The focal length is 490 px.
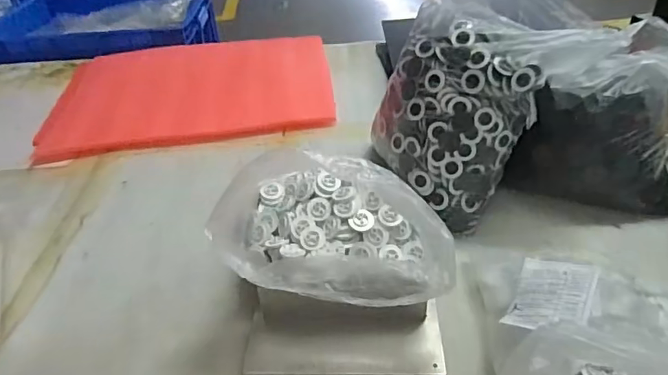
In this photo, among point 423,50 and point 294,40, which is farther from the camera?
point 294,40

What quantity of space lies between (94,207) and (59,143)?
0.638 ft

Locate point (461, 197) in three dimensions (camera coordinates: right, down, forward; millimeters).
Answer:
(162, 13, 627)

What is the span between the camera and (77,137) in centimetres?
84.8

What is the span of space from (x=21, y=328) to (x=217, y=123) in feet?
1.513

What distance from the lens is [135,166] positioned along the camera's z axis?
0.797 m

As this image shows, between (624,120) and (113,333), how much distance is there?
64.1cm

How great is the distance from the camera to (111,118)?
895 mm

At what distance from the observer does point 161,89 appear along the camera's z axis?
0.990 metres

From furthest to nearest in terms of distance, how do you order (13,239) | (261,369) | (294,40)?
(294,40), (13,239), (261,369)

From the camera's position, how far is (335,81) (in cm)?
102.5

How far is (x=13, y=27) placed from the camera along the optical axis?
1.239 m

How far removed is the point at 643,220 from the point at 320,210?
430 millimetres

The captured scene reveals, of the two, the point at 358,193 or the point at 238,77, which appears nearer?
the point at 358,193

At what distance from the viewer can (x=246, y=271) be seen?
46.1cm

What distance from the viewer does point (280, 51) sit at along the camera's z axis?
1073mm

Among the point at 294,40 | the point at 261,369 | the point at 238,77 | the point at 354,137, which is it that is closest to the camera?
the point at 261,369

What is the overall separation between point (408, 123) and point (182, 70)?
61.5 centimetres

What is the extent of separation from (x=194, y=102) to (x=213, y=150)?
172 mm

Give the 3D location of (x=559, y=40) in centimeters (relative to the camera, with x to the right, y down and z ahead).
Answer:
(24.7, -16.1, 53.9)

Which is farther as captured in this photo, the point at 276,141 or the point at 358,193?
the point at 276,141

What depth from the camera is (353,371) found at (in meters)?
0.486

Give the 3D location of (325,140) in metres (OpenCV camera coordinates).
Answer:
(-0.013, -0.077, 0.805)
